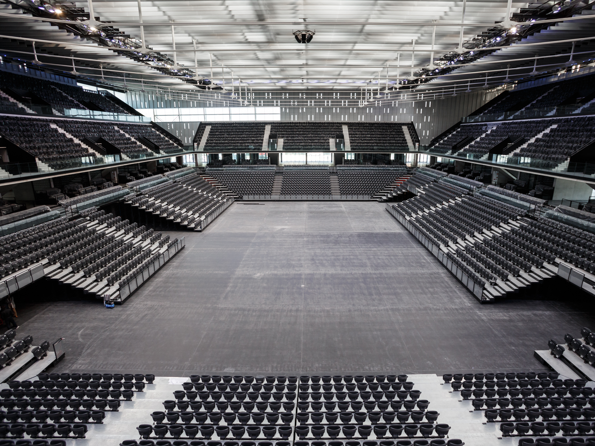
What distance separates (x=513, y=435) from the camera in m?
7.34

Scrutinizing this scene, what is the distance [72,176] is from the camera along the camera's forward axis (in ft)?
85.6

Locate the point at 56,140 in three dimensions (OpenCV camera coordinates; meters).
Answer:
(-17.03, -5.86, 24.14)

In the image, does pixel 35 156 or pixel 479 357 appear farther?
pixel 35 156

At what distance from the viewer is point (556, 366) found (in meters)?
9.84

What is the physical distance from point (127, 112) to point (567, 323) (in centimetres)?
4459

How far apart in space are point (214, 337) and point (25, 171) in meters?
14.6

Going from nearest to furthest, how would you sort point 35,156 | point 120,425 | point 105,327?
point 120,425 < point 105,327 < point 35,156

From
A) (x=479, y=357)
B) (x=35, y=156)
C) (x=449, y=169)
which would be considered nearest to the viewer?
(x=479, y=357)

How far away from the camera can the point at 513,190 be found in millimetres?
23247

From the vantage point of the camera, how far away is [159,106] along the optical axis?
1712 inches

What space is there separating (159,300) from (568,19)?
1668 centimetres

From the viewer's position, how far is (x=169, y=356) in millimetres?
11033

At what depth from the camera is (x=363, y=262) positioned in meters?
18.4

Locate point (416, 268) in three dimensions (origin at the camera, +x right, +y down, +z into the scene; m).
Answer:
(6.45, 2.46, 17.48)

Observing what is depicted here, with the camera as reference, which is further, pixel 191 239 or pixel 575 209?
pixel 191 239

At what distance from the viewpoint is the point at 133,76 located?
94.5 feet

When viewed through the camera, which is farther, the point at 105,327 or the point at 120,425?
the point at 105,327

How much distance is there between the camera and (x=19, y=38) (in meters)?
8.29

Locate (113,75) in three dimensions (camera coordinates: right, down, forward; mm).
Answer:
(-15845, -12803, 29261)

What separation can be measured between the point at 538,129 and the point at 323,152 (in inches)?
856

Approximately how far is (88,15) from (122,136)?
18.8 metres

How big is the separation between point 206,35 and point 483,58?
16.6 meters
